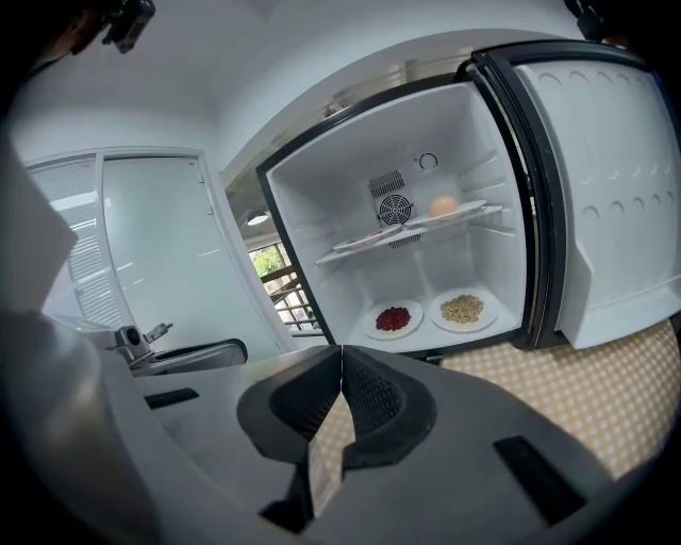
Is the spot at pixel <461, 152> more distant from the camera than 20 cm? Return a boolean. True
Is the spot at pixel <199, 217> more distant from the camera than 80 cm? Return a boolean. True
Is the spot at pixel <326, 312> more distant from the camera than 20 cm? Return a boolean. True
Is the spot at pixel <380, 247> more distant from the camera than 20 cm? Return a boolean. True
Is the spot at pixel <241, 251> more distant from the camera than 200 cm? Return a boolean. False
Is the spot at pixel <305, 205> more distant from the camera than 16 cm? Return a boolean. True
